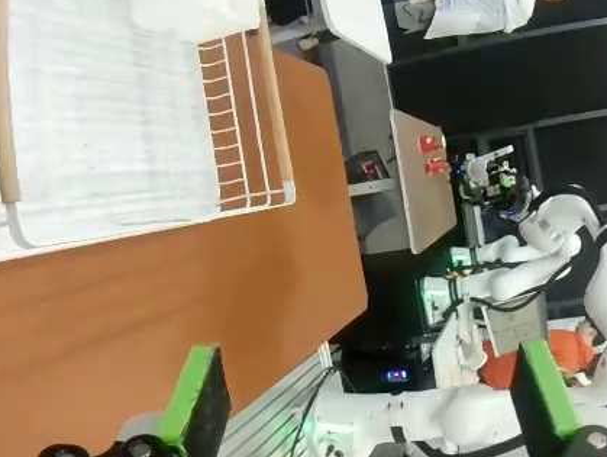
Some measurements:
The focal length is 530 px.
Point <403, 373> is farther from the camera than point <255, 412> by 1559 mm.
Seen from the camera, point <299, 192> lies at a depth of 1010 mm.
The scene depth at point <207, 45> is 779 mm.
